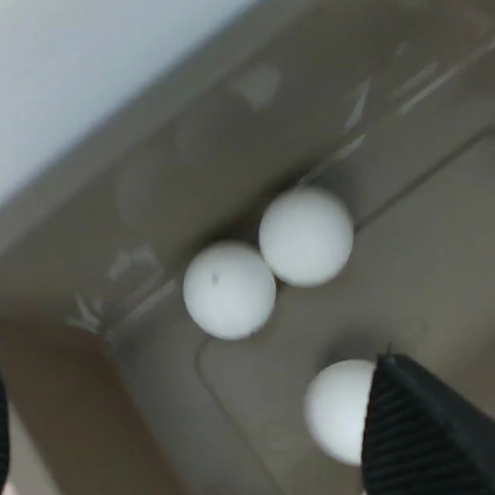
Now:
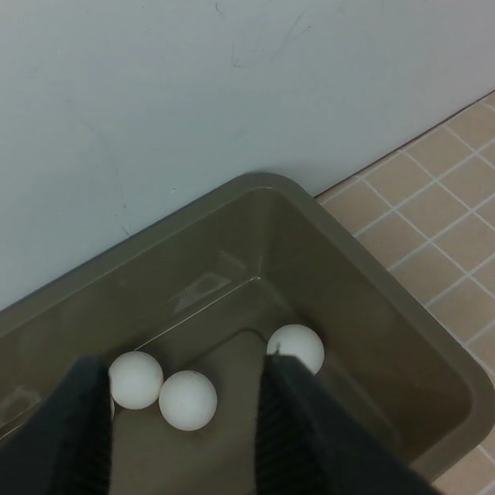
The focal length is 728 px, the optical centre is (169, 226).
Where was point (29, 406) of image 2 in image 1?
[144, 286]
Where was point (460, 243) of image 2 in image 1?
out of view
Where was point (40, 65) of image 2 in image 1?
out of view
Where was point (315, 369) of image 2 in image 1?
out of view
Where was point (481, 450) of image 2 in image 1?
out of view
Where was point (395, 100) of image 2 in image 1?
out of view
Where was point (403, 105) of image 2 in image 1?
out of view
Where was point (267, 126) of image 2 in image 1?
out of view
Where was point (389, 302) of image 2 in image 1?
out of view
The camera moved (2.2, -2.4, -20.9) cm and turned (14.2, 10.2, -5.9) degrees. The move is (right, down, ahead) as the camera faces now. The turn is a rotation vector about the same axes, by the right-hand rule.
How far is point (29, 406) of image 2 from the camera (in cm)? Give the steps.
Match in image 1: (144, 286)
Lens distortion: small
Without the rotation = (144, 286) rotated by (-14.2, -10.2, 5.9) degrees = (-10, 469)
Disparity in y = 469 - 406 = 63 px
Pixels from centre = 469 - 226 = 243 px
Depth = (focal length · move down - pixels from centre · move ahead) / disparity = (728 · (-2.4) - 243 · (-20.9)) / 63 = (-1747.2 - (-5078.7)) / 63 = 3331.5 / 63 = 52.9 cm
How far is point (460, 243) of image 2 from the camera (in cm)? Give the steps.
Match in image 1: out of view, so can't triangulate
Estimated depth ≈ 59.2 cm
